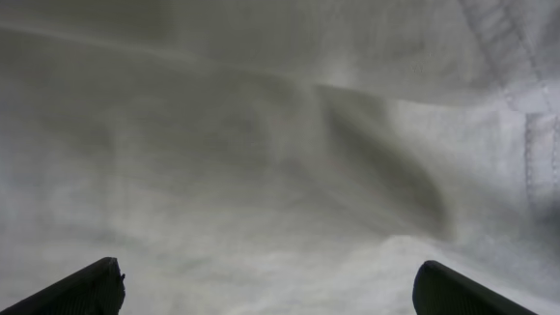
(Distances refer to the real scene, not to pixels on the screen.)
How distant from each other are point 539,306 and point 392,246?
0.056m

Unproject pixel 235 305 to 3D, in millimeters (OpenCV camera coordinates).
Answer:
(-23, 76, 158)

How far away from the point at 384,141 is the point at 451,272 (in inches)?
1.63

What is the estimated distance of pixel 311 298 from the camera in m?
0.140

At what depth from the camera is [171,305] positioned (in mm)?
174

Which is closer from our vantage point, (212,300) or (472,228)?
(472,228)

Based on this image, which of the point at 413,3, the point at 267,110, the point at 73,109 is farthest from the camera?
the point at 73,109

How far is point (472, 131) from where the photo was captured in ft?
0.313

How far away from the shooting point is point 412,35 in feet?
0.285

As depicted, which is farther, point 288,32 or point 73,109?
point 73,109

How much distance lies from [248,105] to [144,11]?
47mm

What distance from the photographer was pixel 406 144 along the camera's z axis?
0.101m

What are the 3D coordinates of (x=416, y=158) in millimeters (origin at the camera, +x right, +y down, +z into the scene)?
(44, 0, 103)

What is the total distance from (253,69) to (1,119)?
13.3cm

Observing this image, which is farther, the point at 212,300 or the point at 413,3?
the point at 212,300

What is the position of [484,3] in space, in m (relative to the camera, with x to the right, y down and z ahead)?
(0.052, -0.039, 0.081)

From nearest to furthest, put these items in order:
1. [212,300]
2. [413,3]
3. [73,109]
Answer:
[413,3], [73,109], [212,300]

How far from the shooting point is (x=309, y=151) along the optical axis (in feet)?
0.355

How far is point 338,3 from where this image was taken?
0.088 m

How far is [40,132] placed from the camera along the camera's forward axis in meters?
0.141

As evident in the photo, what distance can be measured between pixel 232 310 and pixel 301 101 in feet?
0.387

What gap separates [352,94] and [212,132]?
0.052 metres

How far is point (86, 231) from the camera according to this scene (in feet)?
0.537
